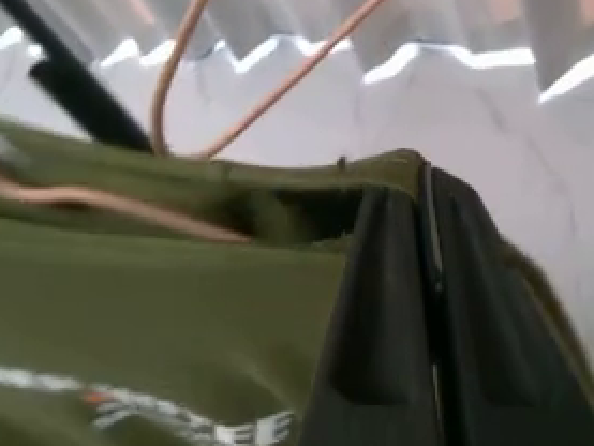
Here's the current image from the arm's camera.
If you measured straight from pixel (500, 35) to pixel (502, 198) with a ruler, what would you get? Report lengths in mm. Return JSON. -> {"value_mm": 357}
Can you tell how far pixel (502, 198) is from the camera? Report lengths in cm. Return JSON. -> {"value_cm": 124.4}
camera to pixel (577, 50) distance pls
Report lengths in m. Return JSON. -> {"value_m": 1.277}
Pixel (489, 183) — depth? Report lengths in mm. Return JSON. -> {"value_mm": 1274}
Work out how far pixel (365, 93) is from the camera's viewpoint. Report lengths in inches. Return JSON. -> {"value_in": 60.6}
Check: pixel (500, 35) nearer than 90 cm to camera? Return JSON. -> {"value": false}
